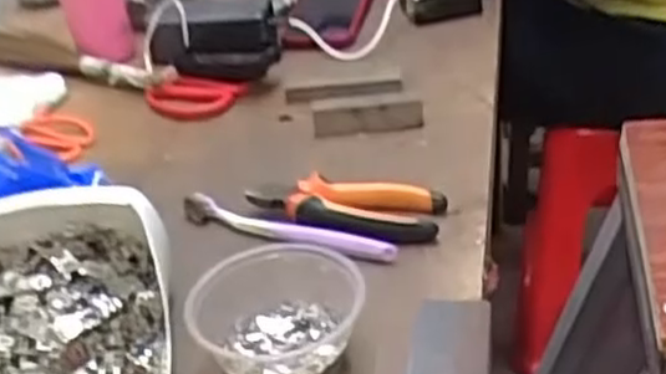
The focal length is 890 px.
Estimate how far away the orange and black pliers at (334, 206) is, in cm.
66.5
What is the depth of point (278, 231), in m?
0.65
